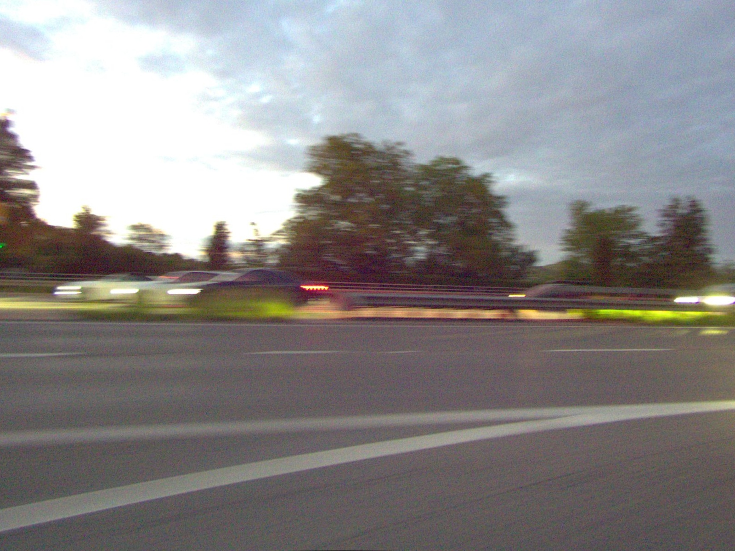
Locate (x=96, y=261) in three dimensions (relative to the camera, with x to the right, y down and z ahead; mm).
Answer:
(-22161, -1070, 35955)

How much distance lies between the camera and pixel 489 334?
11022 millimetres

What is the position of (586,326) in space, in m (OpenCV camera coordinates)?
(6.37, 1.42, 13.48)

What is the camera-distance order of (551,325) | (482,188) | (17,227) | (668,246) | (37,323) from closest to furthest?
(37,323) → (551,325) → (17,227) → (482,188) → (668,246)

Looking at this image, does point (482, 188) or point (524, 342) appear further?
point (482, 188)

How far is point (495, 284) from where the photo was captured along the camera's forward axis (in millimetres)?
39644

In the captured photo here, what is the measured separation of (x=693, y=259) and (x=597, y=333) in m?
43.7

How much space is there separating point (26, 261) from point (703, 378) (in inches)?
1739

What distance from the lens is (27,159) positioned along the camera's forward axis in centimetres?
2912

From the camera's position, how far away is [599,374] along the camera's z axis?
6930mm

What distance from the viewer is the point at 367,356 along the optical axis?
24.8ft

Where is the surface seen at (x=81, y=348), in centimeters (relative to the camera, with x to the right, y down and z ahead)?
(-467, 114, 716)

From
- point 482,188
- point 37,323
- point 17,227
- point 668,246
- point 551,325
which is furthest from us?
point 668,246

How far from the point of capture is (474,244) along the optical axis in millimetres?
36356

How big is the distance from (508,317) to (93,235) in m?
35.2

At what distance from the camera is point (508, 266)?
144 ft

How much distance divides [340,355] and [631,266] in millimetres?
50548

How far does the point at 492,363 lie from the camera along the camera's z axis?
290 inches

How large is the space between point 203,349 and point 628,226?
170ft

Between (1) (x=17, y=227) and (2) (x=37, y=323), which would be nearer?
(2) (x=37, y=323)

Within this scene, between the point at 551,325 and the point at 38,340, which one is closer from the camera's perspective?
the point at 38,340

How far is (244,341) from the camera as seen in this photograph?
840 cm

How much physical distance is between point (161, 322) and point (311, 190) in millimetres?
25361
